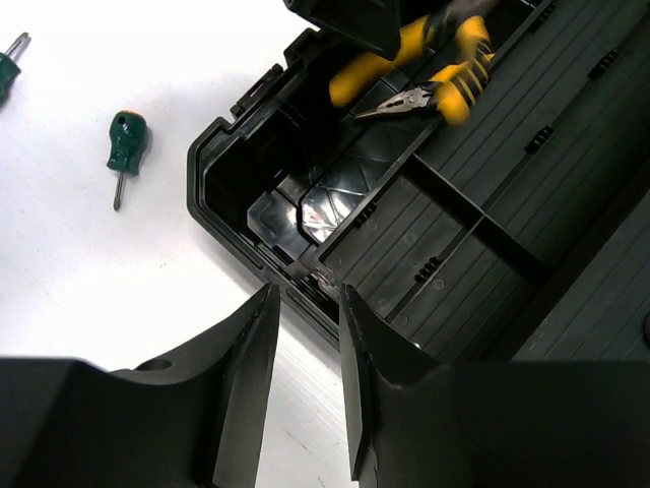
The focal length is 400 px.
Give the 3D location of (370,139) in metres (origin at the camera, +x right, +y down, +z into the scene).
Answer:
(0.045, -0.111, 0.401)

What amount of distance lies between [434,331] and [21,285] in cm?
40.1

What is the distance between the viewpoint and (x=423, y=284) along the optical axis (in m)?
0.243

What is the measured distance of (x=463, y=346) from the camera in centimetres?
23.6

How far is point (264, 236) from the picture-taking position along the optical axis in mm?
390

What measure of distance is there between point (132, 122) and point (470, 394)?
430mm

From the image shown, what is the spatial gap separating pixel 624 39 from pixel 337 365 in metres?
0.330

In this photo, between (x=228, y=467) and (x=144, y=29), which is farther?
(x=144, y=29)

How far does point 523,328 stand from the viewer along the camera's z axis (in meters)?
0.176

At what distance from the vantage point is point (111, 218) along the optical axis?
0.402 metres

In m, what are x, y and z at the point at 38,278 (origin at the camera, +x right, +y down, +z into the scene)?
(-0.288, 0.028, 0.395)

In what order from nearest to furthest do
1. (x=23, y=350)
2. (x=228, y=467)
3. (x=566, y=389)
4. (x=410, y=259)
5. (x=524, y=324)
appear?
(x=566, y=389), (x=228, y=467), (x=524, y=324), (x=410, y=259), (x=23, y=350)

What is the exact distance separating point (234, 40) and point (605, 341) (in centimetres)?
43.2

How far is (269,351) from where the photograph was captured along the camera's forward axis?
0.131 m

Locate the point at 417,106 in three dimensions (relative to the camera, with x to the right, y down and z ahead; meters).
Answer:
(0.092, -0.142, 0.392)

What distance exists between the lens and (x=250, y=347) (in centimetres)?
9.8

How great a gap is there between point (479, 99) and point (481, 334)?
0.496 ft

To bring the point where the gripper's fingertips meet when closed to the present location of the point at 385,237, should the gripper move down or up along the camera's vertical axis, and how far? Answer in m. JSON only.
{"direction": "up", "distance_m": 0.024}

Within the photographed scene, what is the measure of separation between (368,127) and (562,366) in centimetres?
39.4

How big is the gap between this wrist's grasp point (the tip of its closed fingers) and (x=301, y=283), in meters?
0.133

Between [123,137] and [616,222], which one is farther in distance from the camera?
[123,137]

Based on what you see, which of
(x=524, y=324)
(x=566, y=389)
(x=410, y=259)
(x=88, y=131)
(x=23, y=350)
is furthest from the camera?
(x=88, y=131)

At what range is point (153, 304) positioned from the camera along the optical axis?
38.7 cm

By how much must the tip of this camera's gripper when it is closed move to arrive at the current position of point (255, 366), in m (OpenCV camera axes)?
(-0.012, 0.014, -0.044)

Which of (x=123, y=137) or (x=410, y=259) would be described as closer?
(x=410, y=259)

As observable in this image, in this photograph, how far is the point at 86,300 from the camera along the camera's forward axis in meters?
0.390

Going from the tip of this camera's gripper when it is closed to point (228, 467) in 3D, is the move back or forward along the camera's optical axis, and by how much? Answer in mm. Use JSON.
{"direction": "back", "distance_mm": 71}
